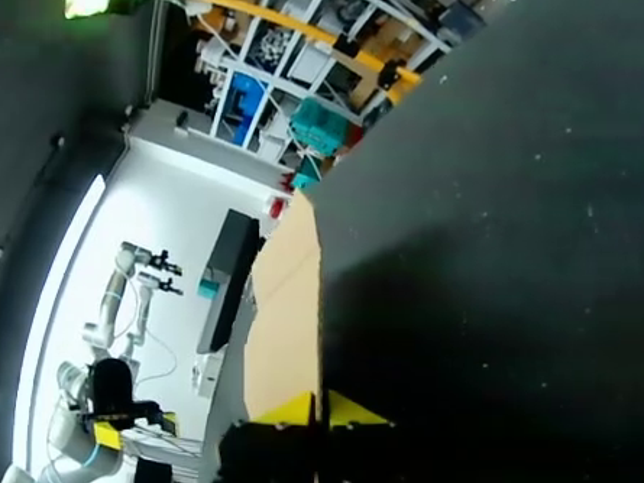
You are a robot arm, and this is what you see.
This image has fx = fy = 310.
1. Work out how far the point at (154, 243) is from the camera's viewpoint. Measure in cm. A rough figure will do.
It's roughly 298 centimetres from the lens.
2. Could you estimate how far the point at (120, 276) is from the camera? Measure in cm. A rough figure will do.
Around 118 centimetres.
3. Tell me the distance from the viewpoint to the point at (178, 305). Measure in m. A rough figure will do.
About 2.89 metres from the camera.
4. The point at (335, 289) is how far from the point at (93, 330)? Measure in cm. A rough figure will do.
Straight line: 129 centimetres.
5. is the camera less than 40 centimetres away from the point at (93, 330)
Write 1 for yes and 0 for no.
0
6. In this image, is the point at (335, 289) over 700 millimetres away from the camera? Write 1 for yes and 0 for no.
0
